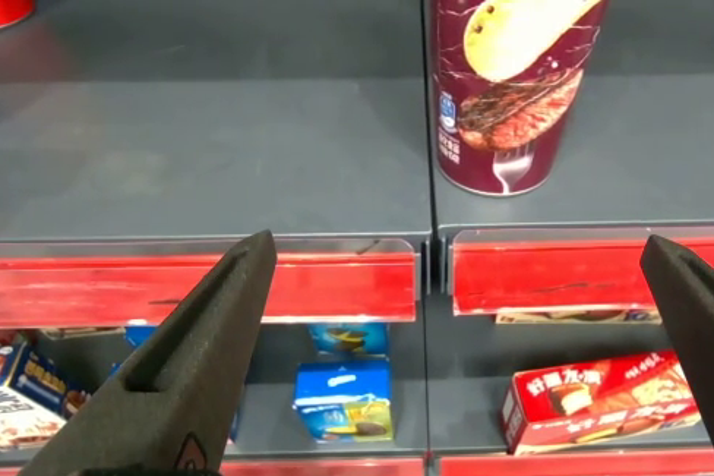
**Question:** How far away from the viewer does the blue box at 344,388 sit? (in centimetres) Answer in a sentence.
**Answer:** In camera coordinates, the blue box at 344,388 has a depth of 48.9 cm.

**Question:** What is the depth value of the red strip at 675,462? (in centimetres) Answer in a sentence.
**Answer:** In camera coordinates, the red strip at 675,462 has a depth of 57.7 cm.

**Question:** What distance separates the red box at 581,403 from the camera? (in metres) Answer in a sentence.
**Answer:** The camera is separated from the red box at 581,403 by 0.496 m.

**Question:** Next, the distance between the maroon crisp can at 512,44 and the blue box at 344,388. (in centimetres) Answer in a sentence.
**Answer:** Going straight from the maroon crisp can at 512,44 to the blue box at 344,388 covers 38.5 cm.

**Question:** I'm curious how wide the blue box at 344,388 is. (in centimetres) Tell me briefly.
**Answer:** In reality, the blue box at 344,388 is 9.6 cm wide.

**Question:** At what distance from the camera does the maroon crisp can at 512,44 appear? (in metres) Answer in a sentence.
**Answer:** From the viewpoint of this photo, the maroon crisp can at 512,44 is 0.197 m away.

